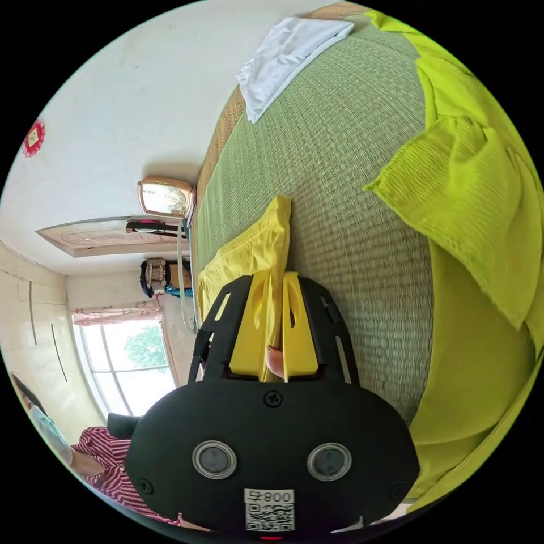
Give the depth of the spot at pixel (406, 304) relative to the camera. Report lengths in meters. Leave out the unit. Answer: 0.082
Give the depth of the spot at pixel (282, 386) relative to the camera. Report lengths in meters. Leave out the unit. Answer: 0.048
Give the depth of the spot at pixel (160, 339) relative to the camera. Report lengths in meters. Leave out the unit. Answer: 2.439
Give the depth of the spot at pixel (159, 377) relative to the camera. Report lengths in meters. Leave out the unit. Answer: 2.302
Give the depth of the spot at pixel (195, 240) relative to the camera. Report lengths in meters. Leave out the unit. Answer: 0.827
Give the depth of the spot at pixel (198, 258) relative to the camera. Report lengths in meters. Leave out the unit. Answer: 0.772
